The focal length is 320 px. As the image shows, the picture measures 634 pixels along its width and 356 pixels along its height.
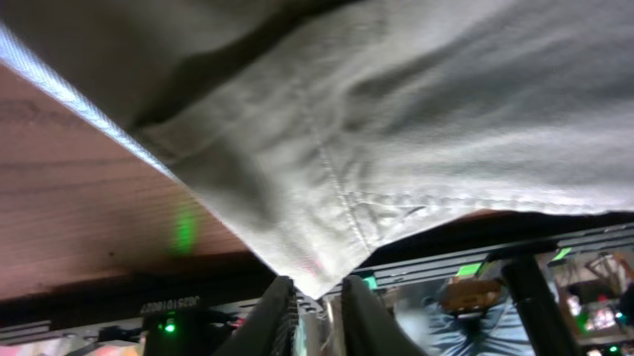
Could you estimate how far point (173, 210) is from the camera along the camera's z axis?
0.16m

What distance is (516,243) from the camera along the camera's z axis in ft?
0.68

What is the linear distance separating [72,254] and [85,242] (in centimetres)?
2.3

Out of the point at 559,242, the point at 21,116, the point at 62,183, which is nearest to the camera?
the point at 21,116

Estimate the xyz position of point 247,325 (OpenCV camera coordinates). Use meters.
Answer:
(-0.014, 0.029, 0.064)

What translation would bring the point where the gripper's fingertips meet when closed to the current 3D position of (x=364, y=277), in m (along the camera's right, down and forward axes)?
(0.032, 0.035, 0.129)

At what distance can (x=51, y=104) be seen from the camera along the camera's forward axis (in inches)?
4.03

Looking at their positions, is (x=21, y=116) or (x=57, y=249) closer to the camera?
(x=21, y=116)

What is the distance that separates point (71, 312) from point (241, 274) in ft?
0.43

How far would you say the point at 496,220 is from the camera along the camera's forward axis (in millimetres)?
212

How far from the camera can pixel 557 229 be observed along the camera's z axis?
0.665 feet

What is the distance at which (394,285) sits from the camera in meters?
0.25

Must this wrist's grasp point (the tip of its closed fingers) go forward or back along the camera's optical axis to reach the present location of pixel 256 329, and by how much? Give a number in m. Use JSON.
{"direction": "back", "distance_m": 0.033}

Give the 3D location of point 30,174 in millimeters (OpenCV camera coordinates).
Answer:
(-118, -2, 130)

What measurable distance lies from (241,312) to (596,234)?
247 mm

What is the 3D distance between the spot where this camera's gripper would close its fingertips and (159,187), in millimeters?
93

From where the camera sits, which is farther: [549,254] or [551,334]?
[549,254]

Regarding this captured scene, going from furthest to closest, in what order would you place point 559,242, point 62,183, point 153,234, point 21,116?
point 559,242 > point 153,234 > point 62,183 > point 21,116

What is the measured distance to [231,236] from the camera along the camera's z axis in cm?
19.7

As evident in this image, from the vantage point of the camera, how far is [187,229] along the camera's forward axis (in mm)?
183

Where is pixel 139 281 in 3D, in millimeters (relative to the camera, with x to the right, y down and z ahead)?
(-139, 79, 246)

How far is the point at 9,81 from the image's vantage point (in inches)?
3.71

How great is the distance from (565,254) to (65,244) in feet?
1.10

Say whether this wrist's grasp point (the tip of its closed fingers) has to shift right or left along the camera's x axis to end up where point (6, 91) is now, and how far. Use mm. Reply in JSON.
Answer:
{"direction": "left", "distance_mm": 94}

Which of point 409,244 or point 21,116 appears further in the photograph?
point 409,244

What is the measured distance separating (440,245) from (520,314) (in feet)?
0.23

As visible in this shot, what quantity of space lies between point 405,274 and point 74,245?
0.21 metres
